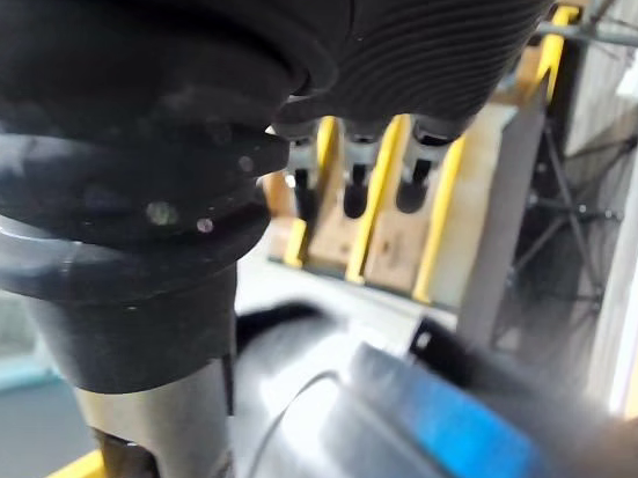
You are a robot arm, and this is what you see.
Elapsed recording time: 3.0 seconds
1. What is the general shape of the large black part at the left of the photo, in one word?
Cylindrical
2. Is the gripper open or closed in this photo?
The photo does not show clearly whether the gripper is open or closed.
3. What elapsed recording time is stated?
3.0 seconds
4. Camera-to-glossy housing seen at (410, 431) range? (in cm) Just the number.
13.9
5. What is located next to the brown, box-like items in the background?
Yellow strips are located next to the brown, box-like items.
